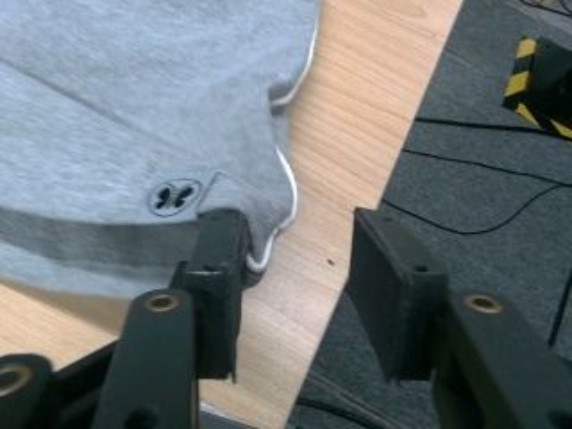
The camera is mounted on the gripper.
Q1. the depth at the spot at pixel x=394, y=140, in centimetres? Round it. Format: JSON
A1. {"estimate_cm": 23}

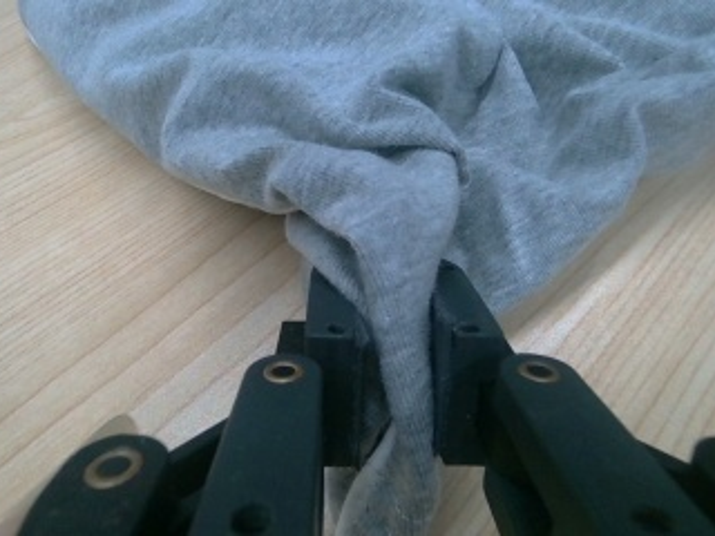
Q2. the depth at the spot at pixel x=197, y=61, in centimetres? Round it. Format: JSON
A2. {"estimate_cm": 11}

